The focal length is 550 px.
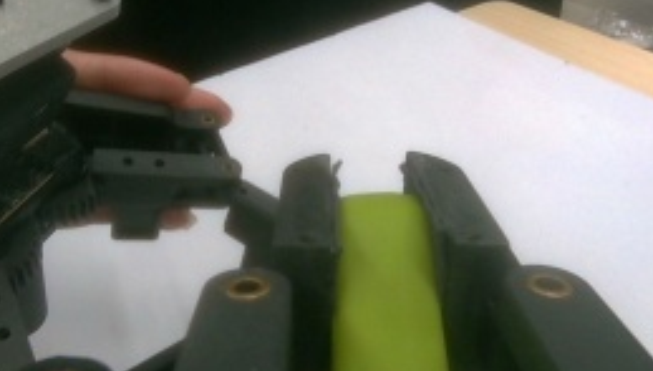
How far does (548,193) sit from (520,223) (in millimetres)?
34

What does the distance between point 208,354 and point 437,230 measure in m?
0.04

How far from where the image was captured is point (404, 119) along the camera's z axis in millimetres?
423

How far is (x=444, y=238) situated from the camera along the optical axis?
0.08m

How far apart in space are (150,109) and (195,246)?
17.2cm

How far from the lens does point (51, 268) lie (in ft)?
1.13

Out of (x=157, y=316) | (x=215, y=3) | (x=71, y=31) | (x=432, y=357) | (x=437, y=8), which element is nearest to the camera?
(x=432, y=357)

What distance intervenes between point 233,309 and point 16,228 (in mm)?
114

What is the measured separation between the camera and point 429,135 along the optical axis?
0.40 m

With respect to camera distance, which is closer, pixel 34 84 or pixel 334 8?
pixel 34 84

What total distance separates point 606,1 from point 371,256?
2.34m

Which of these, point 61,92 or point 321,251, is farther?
point 61,92

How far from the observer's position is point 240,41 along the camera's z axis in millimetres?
967

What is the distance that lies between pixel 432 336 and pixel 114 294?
285 millimetres

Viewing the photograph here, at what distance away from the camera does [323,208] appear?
88 millimetres

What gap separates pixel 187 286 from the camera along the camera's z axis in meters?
0.32

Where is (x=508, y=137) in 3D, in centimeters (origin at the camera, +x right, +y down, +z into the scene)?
(12.9, -3.4, 38.9)

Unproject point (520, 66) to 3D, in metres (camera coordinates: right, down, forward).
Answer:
(0.165, -0.101, 0.464)

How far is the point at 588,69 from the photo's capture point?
18.92 inches

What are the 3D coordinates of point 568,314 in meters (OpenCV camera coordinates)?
(0.030, 0.016, 0.068)

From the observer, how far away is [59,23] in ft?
0.41

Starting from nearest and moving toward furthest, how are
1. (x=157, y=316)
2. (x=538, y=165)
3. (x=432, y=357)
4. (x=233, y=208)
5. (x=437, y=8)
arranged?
(x=432, y=357), (x=233, y=208), (x=157, y=316), (x=538, y=165), (x=437, y=8)

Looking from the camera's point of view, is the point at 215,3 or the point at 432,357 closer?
the point at 432,357
